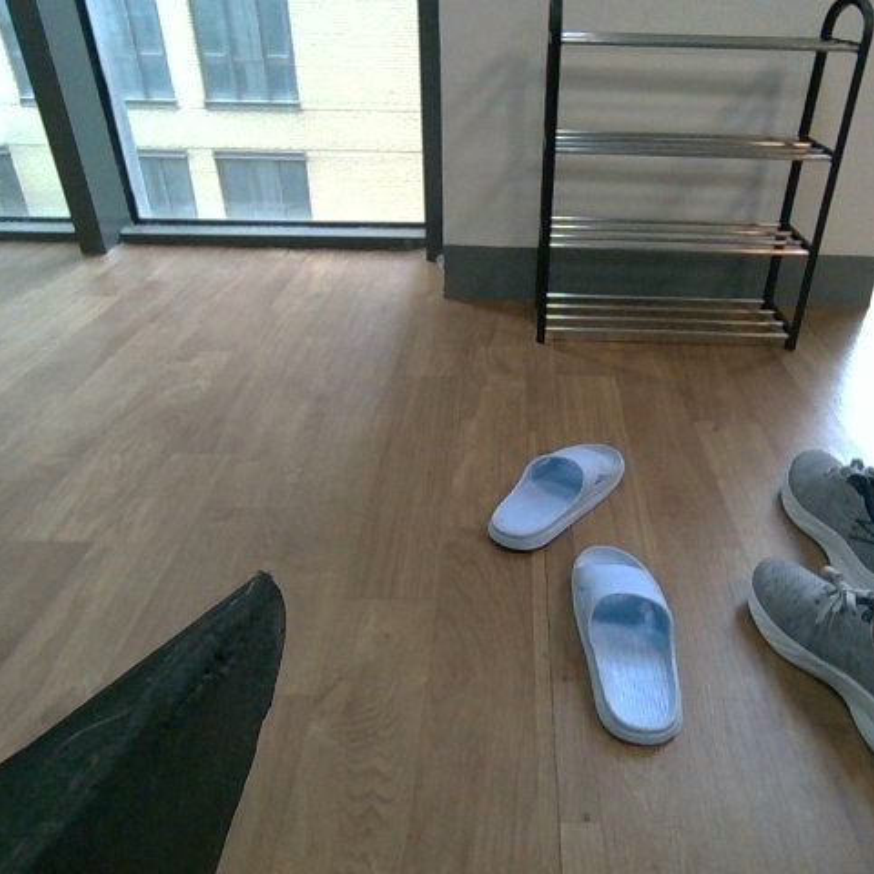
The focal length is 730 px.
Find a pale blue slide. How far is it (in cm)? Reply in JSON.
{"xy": [619, 601], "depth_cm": 74.2}
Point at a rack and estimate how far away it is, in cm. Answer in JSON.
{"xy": [567, 314], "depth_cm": 148.2}
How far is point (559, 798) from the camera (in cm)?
60.3
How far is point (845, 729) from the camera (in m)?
0.66
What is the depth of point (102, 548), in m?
0.85
